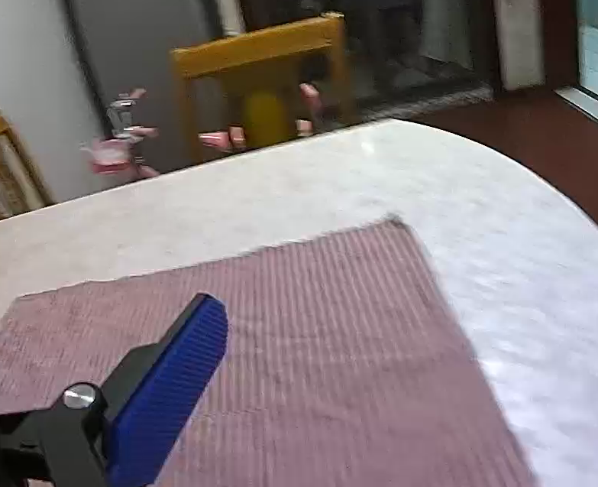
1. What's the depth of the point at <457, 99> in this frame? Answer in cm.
278.7 cm
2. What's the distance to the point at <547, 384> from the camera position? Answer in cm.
32.0 cm
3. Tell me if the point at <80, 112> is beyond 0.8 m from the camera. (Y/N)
Y
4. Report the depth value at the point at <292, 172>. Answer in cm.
74.9 cm
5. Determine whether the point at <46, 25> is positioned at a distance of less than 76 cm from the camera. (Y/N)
N
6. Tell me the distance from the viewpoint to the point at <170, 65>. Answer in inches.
73.2 in
